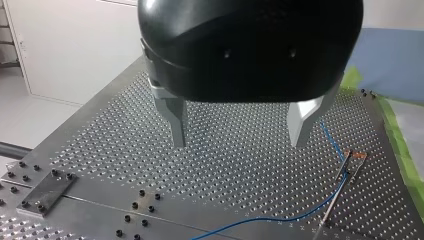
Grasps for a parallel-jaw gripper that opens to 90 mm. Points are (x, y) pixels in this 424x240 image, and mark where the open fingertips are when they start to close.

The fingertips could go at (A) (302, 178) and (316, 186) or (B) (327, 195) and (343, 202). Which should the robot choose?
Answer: B

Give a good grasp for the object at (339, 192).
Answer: [[327, 195], [342, 204]]

